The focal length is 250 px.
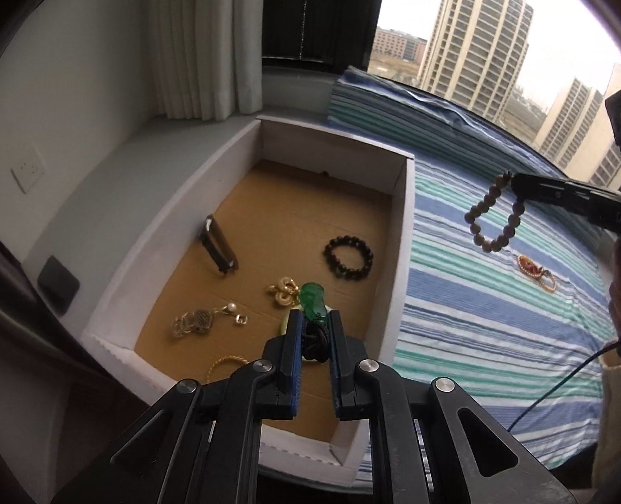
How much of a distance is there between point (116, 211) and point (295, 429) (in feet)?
1.697

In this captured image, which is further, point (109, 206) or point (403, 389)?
point (109, 206)

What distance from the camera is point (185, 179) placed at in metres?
0.459

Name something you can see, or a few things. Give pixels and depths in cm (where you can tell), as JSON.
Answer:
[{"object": "green pendant", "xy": [313, 302], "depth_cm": 13.2}, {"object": "dark hair clip", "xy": [218, 246], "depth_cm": 34.3}, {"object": "wooden bead bracelet", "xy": [495, 214]}, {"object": "shallow white box", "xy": [403, 214], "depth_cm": 31.2}, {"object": "gold brooch", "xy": [281, 294], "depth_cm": 32.9}, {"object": "black bead bracelet", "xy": [349, 257]}]

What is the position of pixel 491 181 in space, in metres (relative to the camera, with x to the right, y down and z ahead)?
(0.556, -0.219, 0.589)

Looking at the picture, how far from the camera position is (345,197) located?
45.2cm

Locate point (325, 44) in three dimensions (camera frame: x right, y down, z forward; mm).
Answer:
(46, -655, 573)

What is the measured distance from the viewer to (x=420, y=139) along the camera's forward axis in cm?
59.0

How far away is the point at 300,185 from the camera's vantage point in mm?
462

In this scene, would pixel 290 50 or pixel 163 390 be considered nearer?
pixel 163 390

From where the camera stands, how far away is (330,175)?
1.578ft

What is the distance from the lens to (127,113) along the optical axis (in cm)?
51.4

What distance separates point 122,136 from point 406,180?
31.49 inches

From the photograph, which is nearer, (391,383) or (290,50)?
(391,383)

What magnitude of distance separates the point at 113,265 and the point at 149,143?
1.319 ft

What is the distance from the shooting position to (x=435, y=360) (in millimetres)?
298

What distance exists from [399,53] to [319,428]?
3.076 feet

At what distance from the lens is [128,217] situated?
0.392 meters
